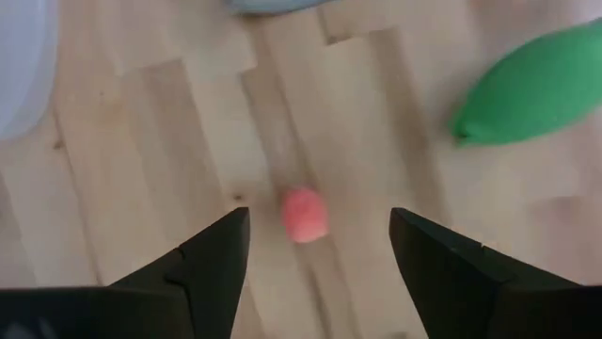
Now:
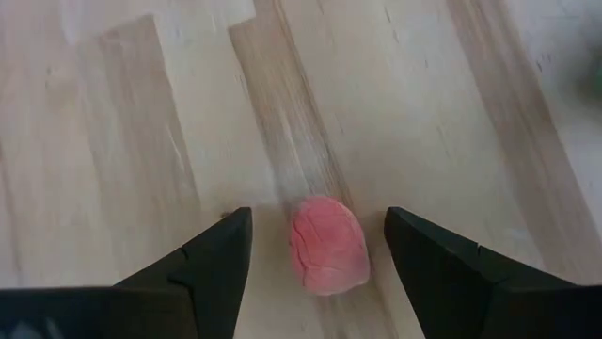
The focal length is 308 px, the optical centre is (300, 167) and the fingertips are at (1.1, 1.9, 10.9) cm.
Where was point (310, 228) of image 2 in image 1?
[293, 206]
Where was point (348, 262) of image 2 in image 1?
[315, 223]
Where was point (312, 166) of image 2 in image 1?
[292, 163]
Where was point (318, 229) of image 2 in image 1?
[298, 206]
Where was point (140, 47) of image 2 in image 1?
[173, 81]
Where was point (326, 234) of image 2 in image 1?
[303, 209]
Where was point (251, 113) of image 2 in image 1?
[254, 131]
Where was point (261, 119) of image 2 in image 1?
[261, 134]
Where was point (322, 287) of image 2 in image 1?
[300, 238]
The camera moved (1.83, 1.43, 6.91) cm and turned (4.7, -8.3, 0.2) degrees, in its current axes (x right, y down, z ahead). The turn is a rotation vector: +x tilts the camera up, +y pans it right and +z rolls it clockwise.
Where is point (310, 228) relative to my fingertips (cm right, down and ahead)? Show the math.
Match in image 1: (293, 206)
Lens distortion: small
With the camera's turn undone = (293, 206) rotated by (-4.7, 8.3, -0.2) degrees = (338, 232)
Disparity in x = 338 - 310 = 28 px
Pixels from centre = 338 - 300 = 38 px
Depth = (focal length * move right - pixels from centre * move ahead) / disparity = (308 * 1.83 - 38 * 6.91) / 28 = (563.64 - 262.58) / 28 = 301.06 / 28 = 10.8 cm
Right of the camera = (x - centre x) * depth / focal length = (310 - 300) * 10.8 / 308 = 0.4 cm
Down from the camera = (y - centre y) * depth / focal length = (228 - 167) * 10.8 / 308 = 2.1 cm
From the fingertips = (right, down, depth) - fingertips = (0.4, 2.1, 10.8) - (1.1, 1.9, 10.9) = (-0.7, 0.2, -0.1) cm
Between the fingers? yes
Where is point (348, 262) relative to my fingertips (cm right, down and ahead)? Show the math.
Match in image 1: (315, 223)
Lens distortion: small
With the camera's turn undone = (315, 223) rotated by (-4.7, 8.3, -0.2) degrees = (361, 251)
Disparity in x = 361 - 348 = 13 px
Pixels from centre = 361 - 300 = 61 px
Depth = (focal length * move right - pixels from centre * move ahead) / disparity = (308 * 1.83 - 61 * 6.91) / 13 = (563.64 - 421.51) / 13 = 142.13 / 13 = 10.9 cm
Right of the camera = (x - centre x) * depth / focal length = (348 - 300) * 10.9 / 308 = 1.7 cm
Down from the camera = (y - centre y) * depth / focal length = (262 - 167) * 10.9 / 308 = 3.4 cm
From the fingertips = (right, down, depth) - fingertips = (1.7, 3.4, 10.9) - (1.1, 1.9, 10.9) = (0.6, 1.5, 0.0) cm
Between the fingers? maybe
